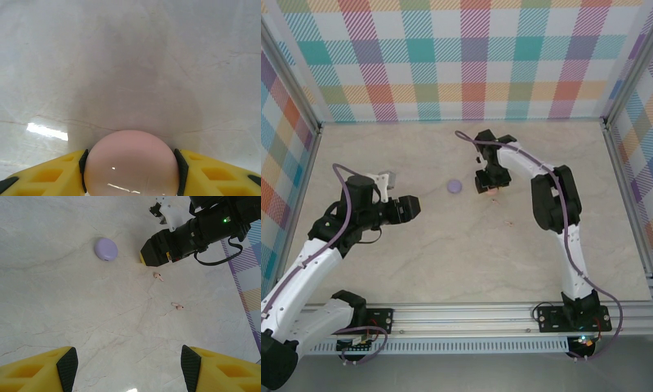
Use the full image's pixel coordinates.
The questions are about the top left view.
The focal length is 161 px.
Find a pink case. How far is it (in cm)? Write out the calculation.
Position in the image: (131, 163)
Edges: (86, 163), (177, 163)
Apparent size = 177 - 86 = 91 px
Real size: about 4.5 cm
Distance from the camera = focal length * real size / apparent size = 161 * 4.5 / 91 = 8.0 cm
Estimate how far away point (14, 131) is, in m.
0.091
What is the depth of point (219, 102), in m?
0.082
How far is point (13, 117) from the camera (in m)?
0.088
